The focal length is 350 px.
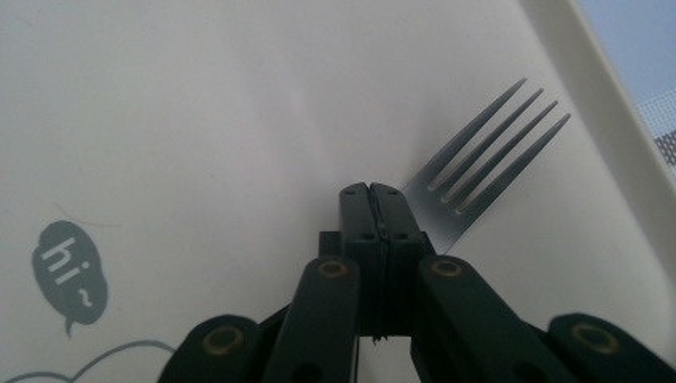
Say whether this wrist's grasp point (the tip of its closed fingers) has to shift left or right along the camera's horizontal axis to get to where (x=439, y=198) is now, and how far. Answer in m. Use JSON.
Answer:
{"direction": "right", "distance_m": 0.025}

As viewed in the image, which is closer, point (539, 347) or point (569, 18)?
point (539, 347)

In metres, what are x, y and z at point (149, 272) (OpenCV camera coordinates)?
(-0.058, 0.025, 0.107)

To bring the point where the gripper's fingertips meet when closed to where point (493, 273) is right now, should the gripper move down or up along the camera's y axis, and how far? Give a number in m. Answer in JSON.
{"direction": "down", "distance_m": 0.019}

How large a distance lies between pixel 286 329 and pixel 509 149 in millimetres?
98

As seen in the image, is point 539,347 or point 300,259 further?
point 300,259

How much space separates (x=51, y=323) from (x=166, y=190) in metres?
0.051

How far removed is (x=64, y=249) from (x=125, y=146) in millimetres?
37

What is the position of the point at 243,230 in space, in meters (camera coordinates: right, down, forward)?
(-0.030, 0.012, 0.111)

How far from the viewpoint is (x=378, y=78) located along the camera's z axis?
0.121 meters

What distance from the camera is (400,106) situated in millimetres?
120

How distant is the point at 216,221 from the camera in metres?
0.110

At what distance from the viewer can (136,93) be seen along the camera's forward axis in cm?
11.5

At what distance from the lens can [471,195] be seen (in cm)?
11.7

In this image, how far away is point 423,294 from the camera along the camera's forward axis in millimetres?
69

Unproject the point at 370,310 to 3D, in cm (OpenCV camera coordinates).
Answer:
(0.8, 2.7, 7.9)

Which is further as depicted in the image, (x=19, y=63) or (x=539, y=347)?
(x=19, y=63)

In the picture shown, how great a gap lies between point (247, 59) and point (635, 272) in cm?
15.1

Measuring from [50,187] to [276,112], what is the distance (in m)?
0.075

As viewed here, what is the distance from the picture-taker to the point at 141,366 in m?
0.103

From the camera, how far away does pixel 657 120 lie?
12.8 centimetres

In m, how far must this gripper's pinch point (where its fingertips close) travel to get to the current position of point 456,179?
0.034

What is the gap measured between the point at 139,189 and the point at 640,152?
16.4 centimetres

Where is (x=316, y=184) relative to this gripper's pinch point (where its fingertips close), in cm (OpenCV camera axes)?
(-1.6, -1.1, 0.2)

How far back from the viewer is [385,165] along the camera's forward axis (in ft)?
0.382
